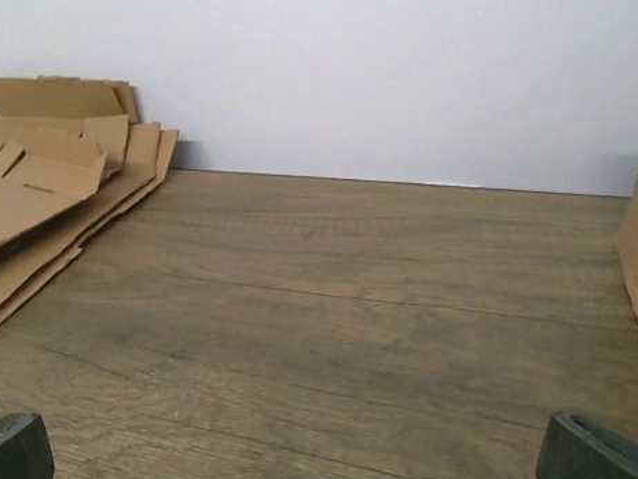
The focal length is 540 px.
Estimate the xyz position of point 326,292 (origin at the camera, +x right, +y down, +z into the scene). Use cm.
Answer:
(0.5, 3.5, 35.7)

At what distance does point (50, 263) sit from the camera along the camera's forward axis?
1.284 feet

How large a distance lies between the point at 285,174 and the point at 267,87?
90 mm

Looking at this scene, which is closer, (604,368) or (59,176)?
(604,368)

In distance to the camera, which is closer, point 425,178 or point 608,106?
point 608,106

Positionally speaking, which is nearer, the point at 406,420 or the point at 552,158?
the point at 406,420

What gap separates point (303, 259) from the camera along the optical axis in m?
0.392

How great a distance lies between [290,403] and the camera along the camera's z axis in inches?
10.94

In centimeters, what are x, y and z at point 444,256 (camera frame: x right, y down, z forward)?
(8.8, 1.2, 38.6)

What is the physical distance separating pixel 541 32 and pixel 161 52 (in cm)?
33.3

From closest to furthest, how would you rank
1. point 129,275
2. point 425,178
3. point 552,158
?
point 129,275 < point 552,158 < point 425,178

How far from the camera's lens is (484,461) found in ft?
0.806

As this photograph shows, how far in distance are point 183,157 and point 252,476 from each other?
0.399 metres

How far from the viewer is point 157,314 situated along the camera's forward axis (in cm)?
34.4

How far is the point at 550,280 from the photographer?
1.177ft

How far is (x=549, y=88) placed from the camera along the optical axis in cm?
44.1

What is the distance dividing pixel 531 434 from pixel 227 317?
0.185 m

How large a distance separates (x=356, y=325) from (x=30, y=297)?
230 mm

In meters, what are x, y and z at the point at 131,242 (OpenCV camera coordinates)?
(-0.151, 0.003, 0.423)

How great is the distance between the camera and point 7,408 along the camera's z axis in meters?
0.281

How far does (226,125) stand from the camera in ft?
1.757

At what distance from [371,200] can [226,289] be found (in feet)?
0.531

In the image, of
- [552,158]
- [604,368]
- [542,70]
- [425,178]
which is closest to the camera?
[604,368]
